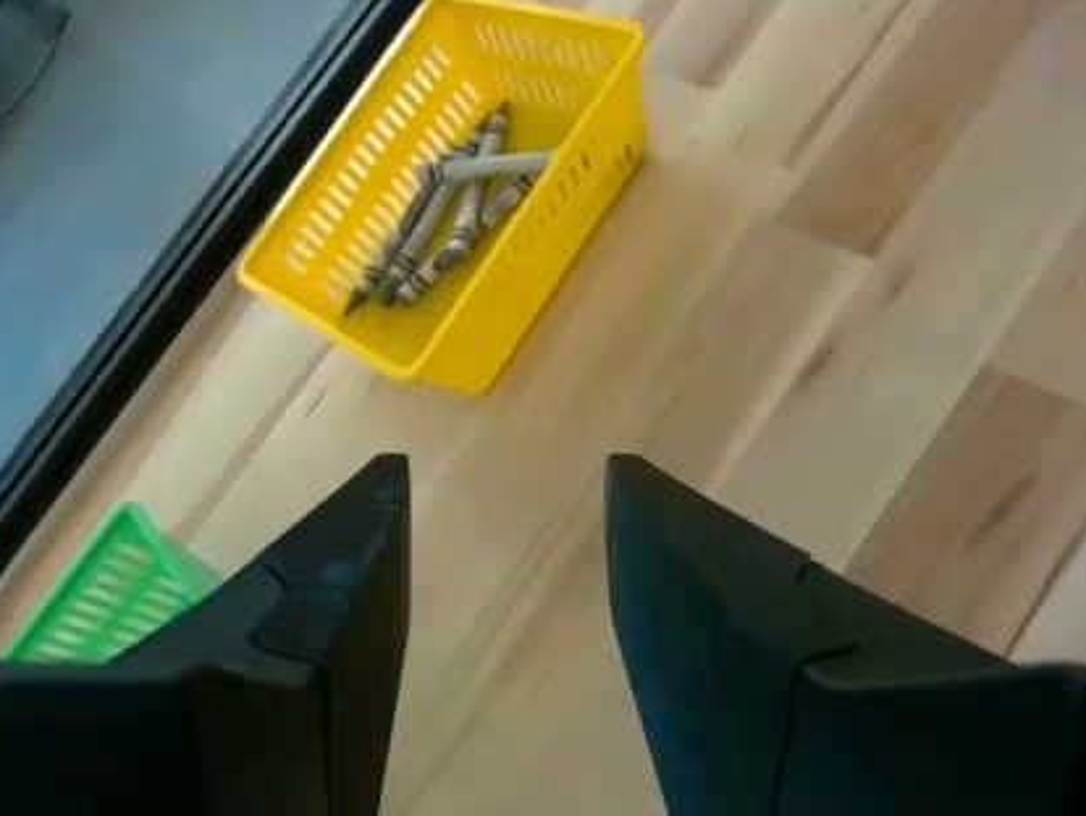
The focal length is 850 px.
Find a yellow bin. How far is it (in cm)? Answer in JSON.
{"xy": [481, 53], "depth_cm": 37.3}
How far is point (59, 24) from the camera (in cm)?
282.7
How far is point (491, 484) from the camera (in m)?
0.318
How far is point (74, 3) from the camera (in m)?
2.833
